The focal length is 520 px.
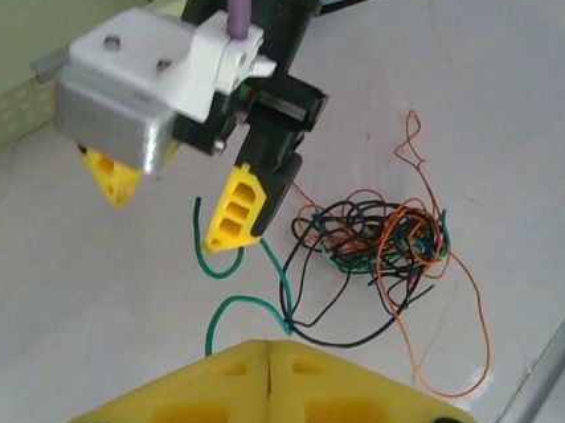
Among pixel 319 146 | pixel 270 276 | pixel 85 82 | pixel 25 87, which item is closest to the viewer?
pixel 85 82

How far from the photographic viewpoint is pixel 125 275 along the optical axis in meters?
0.383

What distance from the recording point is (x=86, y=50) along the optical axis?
160mm

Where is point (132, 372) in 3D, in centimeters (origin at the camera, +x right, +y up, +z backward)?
(-10.2, -10.9, -35.9)

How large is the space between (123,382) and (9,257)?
12.3cm

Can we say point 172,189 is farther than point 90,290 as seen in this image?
Yes

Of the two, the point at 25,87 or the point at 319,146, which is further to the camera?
the point at 319,146

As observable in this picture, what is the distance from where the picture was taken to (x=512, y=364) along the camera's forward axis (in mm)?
420

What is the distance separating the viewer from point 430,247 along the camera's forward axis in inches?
15.29

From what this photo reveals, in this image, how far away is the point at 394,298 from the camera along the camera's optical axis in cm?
42.0

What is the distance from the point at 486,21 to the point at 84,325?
51.3 centimetres

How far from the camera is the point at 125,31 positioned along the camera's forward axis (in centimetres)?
17.2

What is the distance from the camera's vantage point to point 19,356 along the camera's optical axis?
34.8 centimetres

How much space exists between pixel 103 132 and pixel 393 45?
0.429 m

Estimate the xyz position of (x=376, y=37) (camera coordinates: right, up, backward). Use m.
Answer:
(0.097, 0.180, -0.530)

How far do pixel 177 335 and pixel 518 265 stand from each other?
0.955ft

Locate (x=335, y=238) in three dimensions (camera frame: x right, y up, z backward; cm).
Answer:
(4.2, -2.1, -42.2)

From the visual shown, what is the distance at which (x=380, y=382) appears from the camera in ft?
0.252

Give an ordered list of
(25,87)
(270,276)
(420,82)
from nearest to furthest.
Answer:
(25,87), (270,276), (420,82)

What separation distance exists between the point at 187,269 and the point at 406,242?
0.165 metres

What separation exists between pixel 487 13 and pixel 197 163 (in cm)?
38.3

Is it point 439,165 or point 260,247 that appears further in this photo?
point 439,165

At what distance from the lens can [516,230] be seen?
1.542 feet
